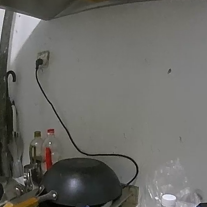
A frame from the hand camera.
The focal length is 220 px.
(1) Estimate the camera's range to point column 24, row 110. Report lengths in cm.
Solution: Estimated at 121.5cm.
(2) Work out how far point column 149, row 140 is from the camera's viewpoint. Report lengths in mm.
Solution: Point column 149, row 140 sits about 794mm away.
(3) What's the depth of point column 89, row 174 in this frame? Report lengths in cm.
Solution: About 68.6cm from the camera.
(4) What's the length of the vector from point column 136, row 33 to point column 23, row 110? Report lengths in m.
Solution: About 0.772m.
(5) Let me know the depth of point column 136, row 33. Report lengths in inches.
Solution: Estimated at 32.8in.
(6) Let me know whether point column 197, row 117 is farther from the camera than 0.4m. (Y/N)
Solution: Y
